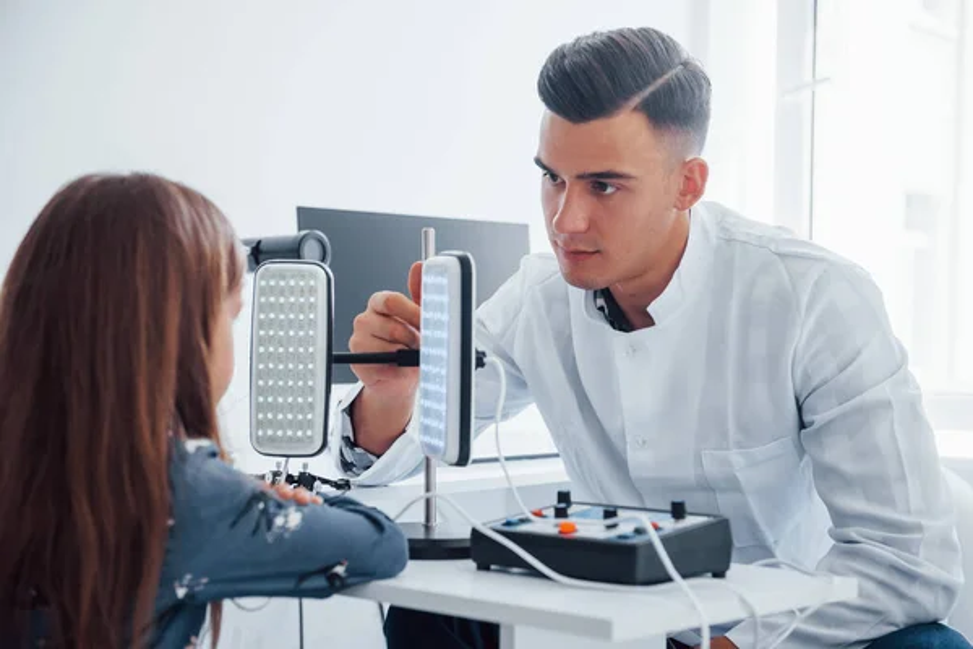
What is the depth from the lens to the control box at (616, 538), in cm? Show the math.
Edge pixels: (471, 529), (732, 551)
Actual span parallel to the image plane ≈ 25.3 cm
Span in pixels = √((732 − 471)² + (551 − 529)²) = 262 px
Focal length ≈ 1160 px
Distance = focal length × actual span ÷ span in pixels = 1160 × 25.3 ÷ 262 = 112.0 cm
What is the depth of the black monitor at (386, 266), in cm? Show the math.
Edge pixels: (297, 228), (529, 246)
Actual span parallel to the image plane ≈ 38.8 cm
Span in pixels = √((529 − 297)² + (246 − 228)²) = 233 px
Distance = focal length × actual span ÷ span in pixels = 1160 × 38.8 ÷ 233 = 193.2 cm
